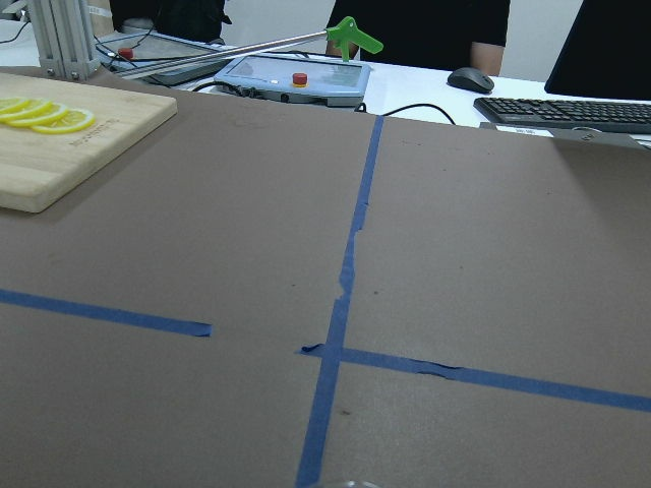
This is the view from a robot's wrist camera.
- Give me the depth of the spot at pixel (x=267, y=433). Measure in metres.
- 0.22 m.
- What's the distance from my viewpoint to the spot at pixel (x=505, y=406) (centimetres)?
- 25 cm.
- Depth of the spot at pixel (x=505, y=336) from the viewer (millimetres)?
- 288 mm.
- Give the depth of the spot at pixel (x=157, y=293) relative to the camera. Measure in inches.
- 12 in.
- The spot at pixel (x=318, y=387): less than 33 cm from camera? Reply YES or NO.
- YES.
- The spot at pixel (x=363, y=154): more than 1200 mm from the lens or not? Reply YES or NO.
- NO.
